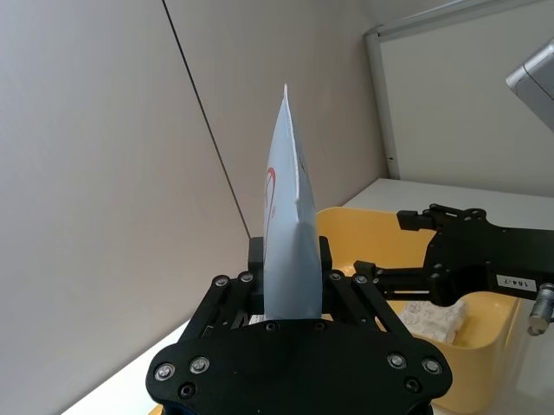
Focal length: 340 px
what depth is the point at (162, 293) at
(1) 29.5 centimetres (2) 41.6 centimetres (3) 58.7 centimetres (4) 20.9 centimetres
3

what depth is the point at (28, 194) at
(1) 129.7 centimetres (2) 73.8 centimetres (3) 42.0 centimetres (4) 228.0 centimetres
3

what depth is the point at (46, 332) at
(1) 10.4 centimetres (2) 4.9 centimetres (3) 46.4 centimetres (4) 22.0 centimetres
3

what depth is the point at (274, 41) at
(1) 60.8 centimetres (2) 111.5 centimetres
1

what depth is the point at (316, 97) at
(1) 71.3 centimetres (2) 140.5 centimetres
1

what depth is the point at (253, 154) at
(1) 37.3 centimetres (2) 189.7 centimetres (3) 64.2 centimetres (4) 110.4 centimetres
3

